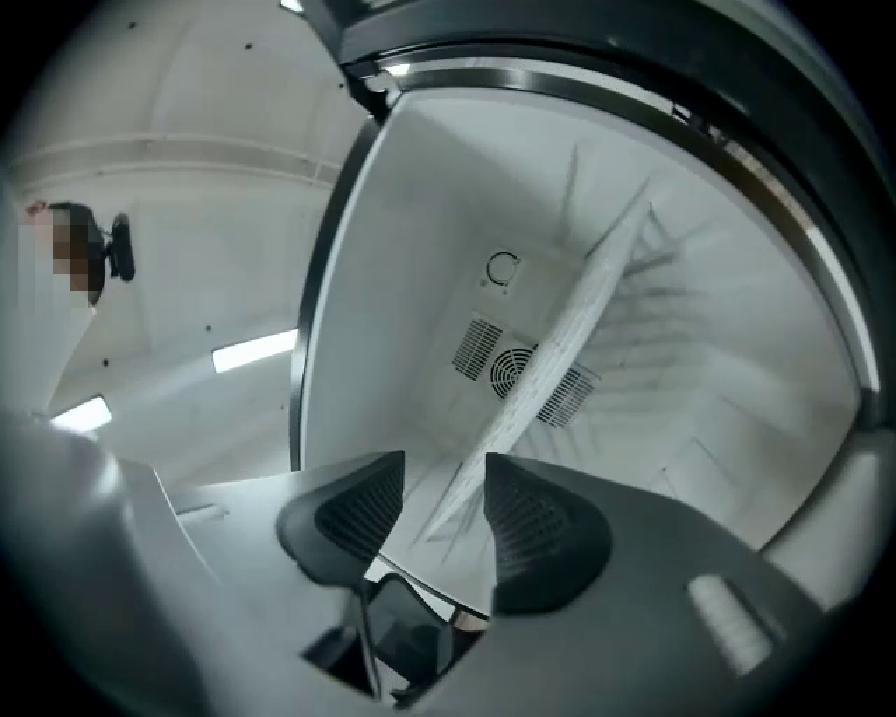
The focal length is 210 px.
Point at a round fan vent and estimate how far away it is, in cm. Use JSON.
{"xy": [511, 362], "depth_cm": 28.0}
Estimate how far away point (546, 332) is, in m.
0.26
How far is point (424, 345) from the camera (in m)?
0.30
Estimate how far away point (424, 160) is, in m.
0.12
